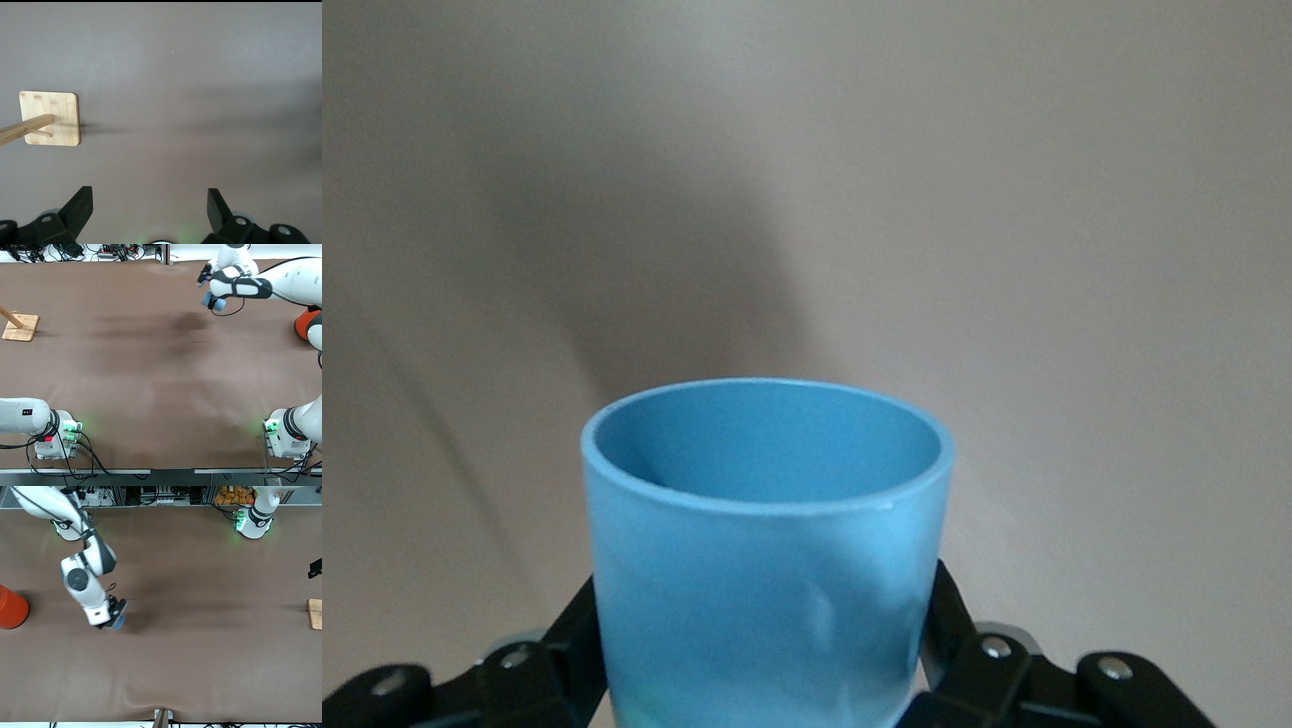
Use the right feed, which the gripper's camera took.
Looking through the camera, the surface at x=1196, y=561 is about 28 cm away.
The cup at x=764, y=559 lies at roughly 10 cm from the camera.
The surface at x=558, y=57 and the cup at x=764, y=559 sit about 25 cm from each other.
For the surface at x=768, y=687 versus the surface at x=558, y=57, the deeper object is the surface at x=558, y=57.
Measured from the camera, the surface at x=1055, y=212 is 26 cm away.
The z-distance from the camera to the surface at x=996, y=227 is 26 cm.
